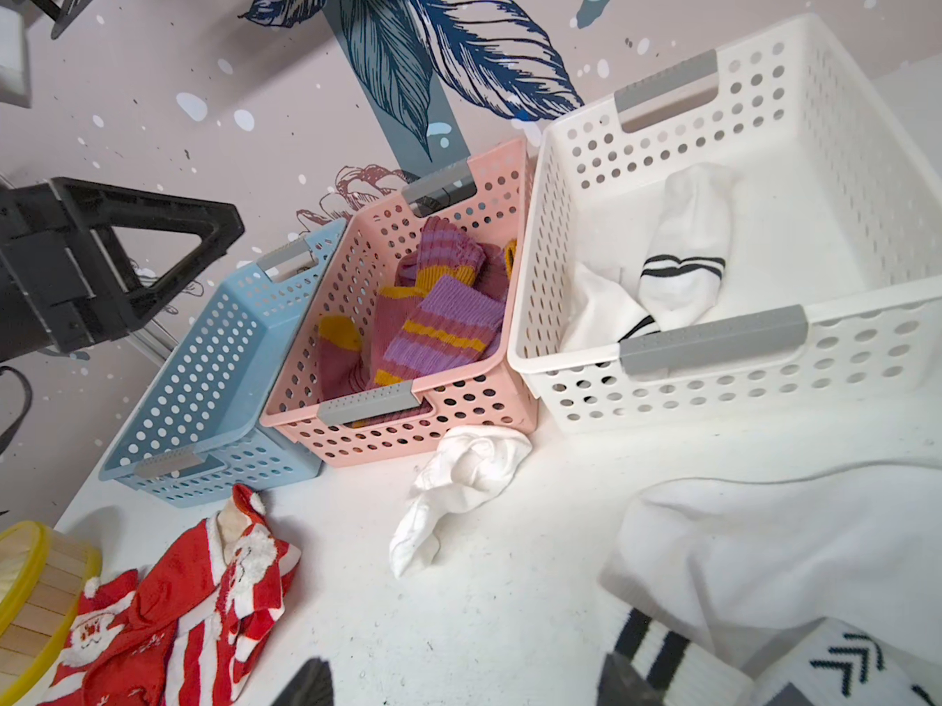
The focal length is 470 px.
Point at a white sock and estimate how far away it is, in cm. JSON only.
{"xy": [683, 268], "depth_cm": 34.0}
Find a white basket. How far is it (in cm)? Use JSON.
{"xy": [860, 259], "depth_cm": 29.8}
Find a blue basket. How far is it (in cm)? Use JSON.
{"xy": [177, 430], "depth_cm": 51.5}
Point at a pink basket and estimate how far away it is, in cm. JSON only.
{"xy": [479, 393], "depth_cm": 30.8}
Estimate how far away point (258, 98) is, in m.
0.538
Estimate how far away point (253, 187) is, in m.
0.617
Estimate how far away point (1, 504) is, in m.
0.625
